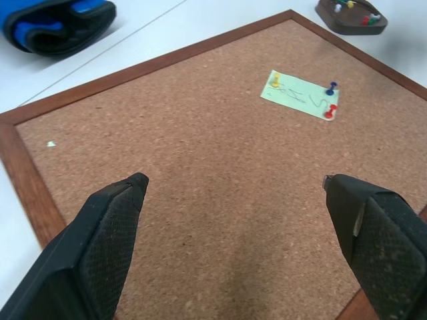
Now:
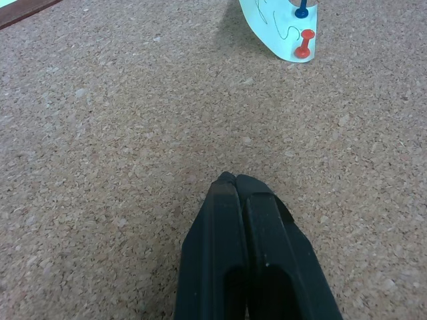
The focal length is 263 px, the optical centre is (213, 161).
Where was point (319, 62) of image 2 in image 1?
[336, 122]
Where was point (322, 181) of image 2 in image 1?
hidden
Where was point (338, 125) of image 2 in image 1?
[343, 156]
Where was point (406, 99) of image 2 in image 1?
[380, 150]
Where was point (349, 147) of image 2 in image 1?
[347, 167]
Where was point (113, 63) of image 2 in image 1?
[224, 101]
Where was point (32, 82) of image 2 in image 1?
[181, 103]
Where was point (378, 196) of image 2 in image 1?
hidden
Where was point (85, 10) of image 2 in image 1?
[205, 66]
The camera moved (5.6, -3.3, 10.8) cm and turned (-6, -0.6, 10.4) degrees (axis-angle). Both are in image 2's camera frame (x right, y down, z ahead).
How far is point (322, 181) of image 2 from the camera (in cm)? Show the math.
Same point in image 1: hidden, so can't triangulate
Depth ≈ 10.7 cm
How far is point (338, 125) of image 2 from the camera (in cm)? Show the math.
Same point in image 1: (343, 156)
Lens distortion: small
Without the rotation = (343, 156) rotated by (6, 0.6, -10.4) degrees = (342, 104)
Parallax in y = 104 - 125 = -21 px
Pixels from centre = 104 - 161 = -57 px
Depth = (focal length × move down - pixels from centre × move ahead) / parallax = (263 × (-3.3) - (-57) × 10.8) / (-21) = (-867.9 - (-615.6)) / (-21) = -252.3 / (-21) = 12.0 cm
